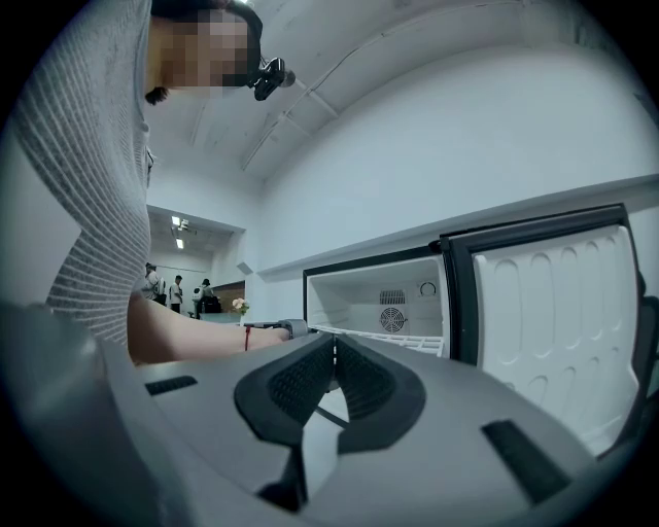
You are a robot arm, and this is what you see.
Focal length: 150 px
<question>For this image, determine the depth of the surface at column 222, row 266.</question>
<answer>3.87 m</answer>
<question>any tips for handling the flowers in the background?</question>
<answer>Hold them gently low on the stems or by their container so the petals don't get crushed.</answer>
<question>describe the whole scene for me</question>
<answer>A wide fisheye view from a gripper with dark textured fingers, in a room with white walls. A person in a grey ribbed top with a blurred face and something strapped to their head leans in from the left, near a white-lined appliance. A few people are standing in another area in the background.</answer>
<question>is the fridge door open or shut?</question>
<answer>wide open</answer>
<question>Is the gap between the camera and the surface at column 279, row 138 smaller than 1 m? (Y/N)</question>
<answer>N</answer>
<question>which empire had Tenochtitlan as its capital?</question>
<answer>the Aztec Empire</answer>
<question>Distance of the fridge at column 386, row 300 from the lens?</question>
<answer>0.52 m</answer>
